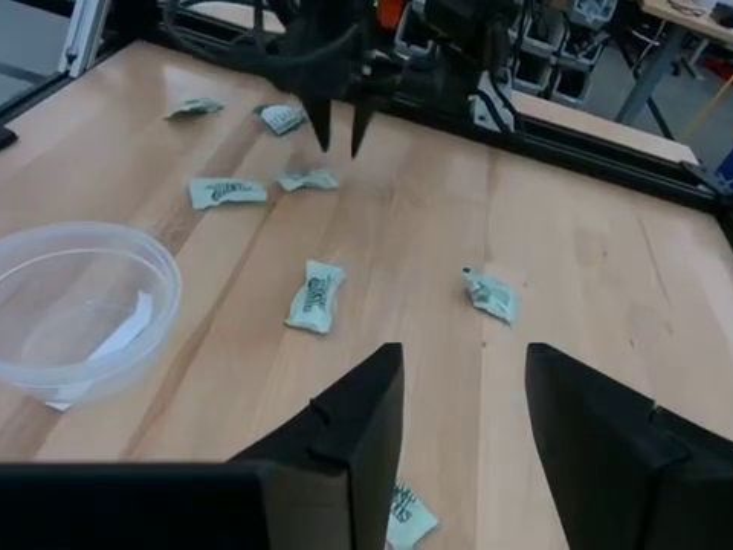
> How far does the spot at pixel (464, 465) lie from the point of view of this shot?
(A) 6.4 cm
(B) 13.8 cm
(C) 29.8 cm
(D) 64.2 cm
(C)
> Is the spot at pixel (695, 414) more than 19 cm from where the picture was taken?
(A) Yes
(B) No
(A)
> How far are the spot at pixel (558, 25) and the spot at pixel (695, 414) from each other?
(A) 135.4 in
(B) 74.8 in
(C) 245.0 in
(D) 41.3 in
(B)
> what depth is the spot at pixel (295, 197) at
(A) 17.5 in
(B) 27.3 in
(A)
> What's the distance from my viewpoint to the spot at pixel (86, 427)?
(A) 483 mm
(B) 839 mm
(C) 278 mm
(C)
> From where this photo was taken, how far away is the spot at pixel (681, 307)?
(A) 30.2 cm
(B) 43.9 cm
(B)
